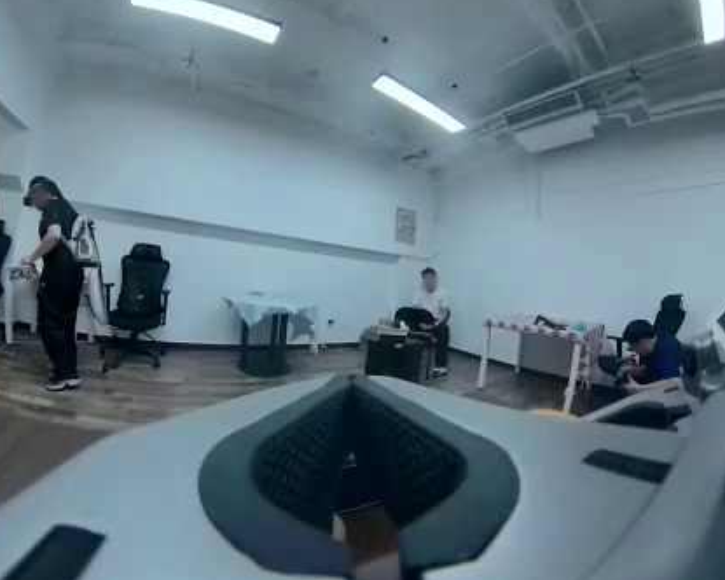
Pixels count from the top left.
Question: Please tell me the depth of the spot at (142, 147) as seen from the camera. Give it in cm. No need to be exact. Write numbers in words.
Answer: Two hundred nineteen centimetres

Question: how far away is the spot at (308, 75) from the camera in this shot
Give it in cm. No need to be exact. Write numbers in words.
Answer: Two hundred fifty-three centimetres

Question: What depth would a depth sensor at the camera report for the spot at (205, 280)? Give it in cm. No need to be exact. Write numbers in words.
Answer: Two hundred eighty-seven centimetres

Question: Is the spot at (276, 254) less than 200 centimetres away from where the picture was taken? Reply YES or NO.
Answer: NO

Question: Which of the two, the spot at (568, 86) or the spot at (308, 137), is further from the camera?
Answer: The spot at (308, 137)

Question: Depth of the spot at (495, 177) from the viewer? Give it in cm. No need to be exact. Write numbers in words.
Answer: Three hundred sixty-nine centimetres

Question: How far off is the spot at (276, 254) from the spot at (495, 177)? Give it in cm. No need to be exact. Write numbers in words.
Answer: Three hundred fifty centimetres

